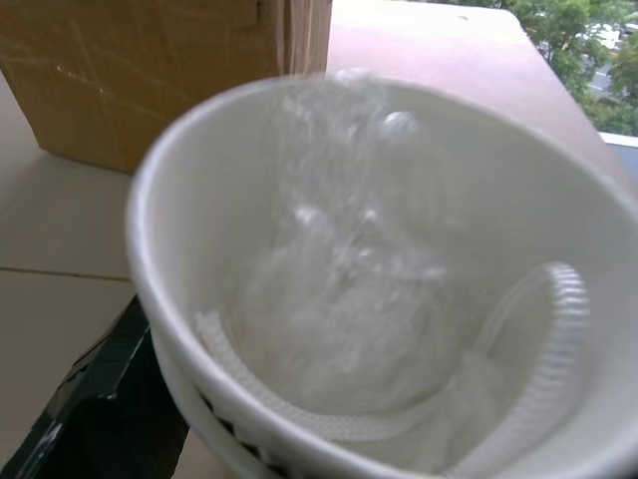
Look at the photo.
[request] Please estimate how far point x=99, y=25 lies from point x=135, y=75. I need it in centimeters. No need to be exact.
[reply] 2 cm
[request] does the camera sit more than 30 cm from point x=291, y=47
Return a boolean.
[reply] false
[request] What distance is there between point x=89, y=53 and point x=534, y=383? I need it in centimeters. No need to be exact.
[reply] 20 cm
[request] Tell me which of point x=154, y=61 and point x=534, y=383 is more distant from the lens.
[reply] point x=154, y=61
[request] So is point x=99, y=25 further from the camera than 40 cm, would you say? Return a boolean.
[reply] false
